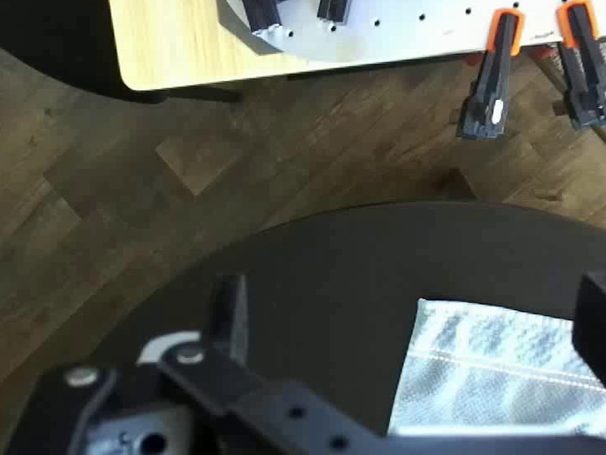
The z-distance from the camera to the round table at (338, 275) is twenty-six inches.
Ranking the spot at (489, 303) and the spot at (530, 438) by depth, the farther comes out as the spot at (489, 303).
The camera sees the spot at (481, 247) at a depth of twenty-five inches.
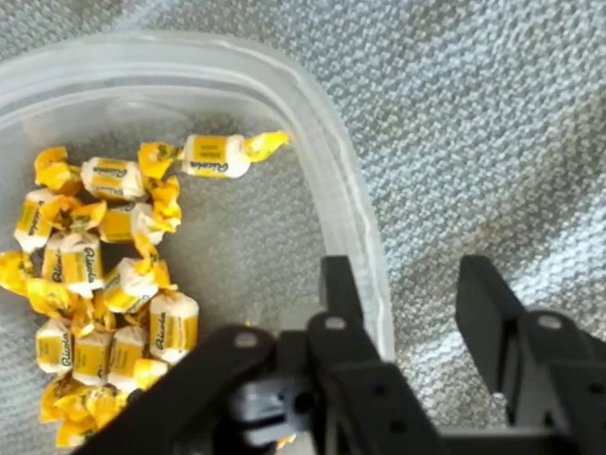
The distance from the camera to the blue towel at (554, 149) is eight inches.
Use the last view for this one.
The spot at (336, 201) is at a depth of seven inches.
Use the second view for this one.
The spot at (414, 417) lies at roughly four inches from the camera.
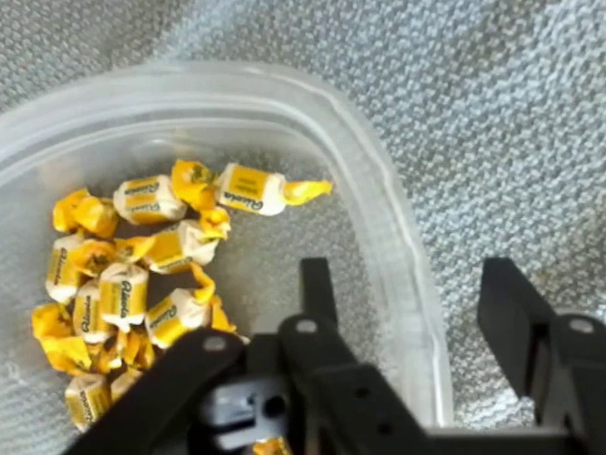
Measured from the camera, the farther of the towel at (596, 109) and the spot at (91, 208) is the spot at (91, 208).
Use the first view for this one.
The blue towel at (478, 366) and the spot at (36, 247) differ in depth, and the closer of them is the blue towel at (478, 366).
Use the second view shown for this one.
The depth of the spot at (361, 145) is nine inches.
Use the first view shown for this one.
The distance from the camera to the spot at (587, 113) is twenty-three inches.
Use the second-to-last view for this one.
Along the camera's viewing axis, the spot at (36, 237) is nine inches out.
